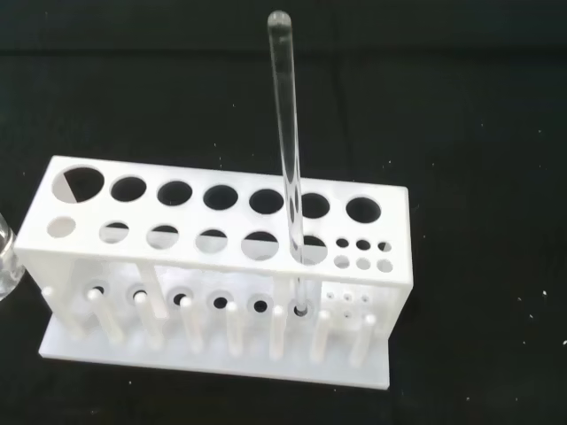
Question: Does the camera see point (466, 368) from a shorter distance than the white test tube rack at (222, 266)?
Answer: no

Question: Find the depth of point (87, 282). (Unit: cm) No need to be exact.
Answer: 38 cm

Question: Looking at this photo, would you say point (349, 145) is nearer to the camera than point (202, 393)?
Answer: no

